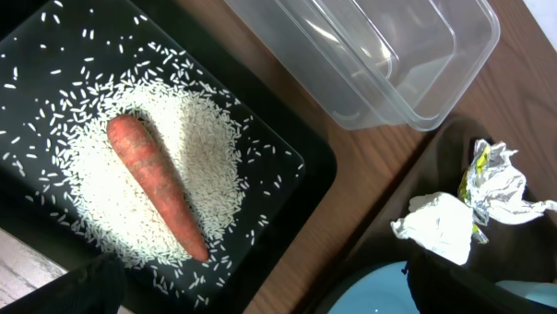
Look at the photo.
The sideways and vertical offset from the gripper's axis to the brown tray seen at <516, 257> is 32.3 cm right and 20.4 cm down.
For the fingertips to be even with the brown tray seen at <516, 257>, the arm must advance 21.6 cm.
